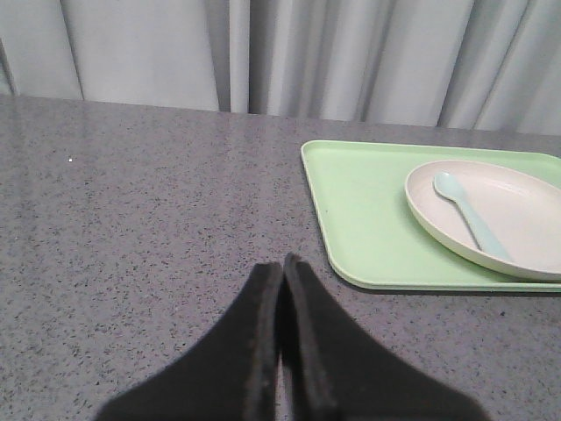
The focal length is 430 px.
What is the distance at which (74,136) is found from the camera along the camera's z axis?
535 millimetres

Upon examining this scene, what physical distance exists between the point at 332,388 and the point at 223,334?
0.03 metres

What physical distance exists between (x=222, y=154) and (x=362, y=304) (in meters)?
0.27

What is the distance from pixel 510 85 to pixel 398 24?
0.20 metres

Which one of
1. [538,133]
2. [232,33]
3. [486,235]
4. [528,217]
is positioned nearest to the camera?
[486,235]

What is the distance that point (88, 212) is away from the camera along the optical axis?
1.352 feet

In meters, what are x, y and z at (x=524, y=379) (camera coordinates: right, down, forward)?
(0.172, 0.133, 0.306)

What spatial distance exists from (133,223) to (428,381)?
0.38 m

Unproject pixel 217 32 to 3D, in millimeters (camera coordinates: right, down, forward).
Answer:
(-89, -222, 607)

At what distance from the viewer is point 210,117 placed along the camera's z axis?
632 millimetres

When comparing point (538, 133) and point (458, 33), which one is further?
point (538, 133)

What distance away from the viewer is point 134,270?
354 millimetres

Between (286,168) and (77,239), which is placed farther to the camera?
(286,168)

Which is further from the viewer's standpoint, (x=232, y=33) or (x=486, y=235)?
(x=232, y=33)

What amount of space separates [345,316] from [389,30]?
635 millimetres

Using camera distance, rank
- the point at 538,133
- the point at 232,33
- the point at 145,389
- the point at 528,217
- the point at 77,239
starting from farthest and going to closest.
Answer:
the point at 538,133
the point at 232,33
the point at 528,217
the point at 77,239
the point at 145,389

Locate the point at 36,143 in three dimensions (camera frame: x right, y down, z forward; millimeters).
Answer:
(-289, -56, 511)

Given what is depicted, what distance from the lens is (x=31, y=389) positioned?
0.857ft

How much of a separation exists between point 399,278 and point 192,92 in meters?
0.41

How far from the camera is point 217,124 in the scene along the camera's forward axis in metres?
0.61

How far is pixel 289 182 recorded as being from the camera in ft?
1.64

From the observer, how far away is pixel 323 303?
93mm

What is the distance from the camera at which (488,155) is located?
1.969ft
